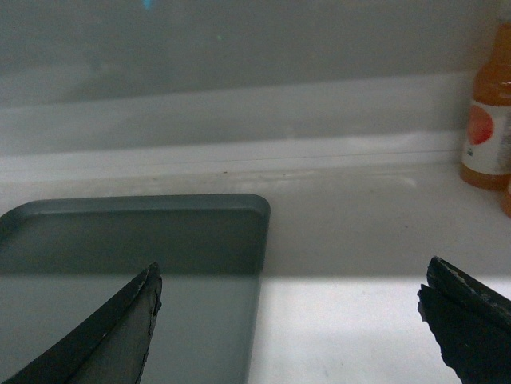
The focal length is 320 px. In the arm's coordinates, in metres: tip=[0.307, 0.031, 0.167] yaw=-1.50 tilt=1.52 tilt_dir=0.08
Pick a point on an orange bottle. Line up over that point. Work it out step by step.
Orange bottle: pixel (489, 108)
Where the gripper would land: below the image
Offset right in the image ≈ 0.220 m
Offset up in the image ≈ 0.260 m
Image right, in the arm's axes = (cos(yaw), sin(yaw)) = (cos(-1.50), sin(-1.50)) = (0.071, -0.997)
Image up, in the arm's axes = (-sin(yaw), cos(yaw)) = (0.997, 0.071)
Move = offset right × image right + offset up × image up = 0.220 × (0.071, -0.997) + 0.260 × (0.997, 0.071) = (0.275, -0.201) m
New position = tip + move = (0.307, 0.031) + (0.275, -0.201) = (0.582, -0.170) m
Length of the move = √(0.275² + (-0.201)²) = 0.341 m
Already lined up (within 0.02 m)? 0.341 ≥ 0.02, so no
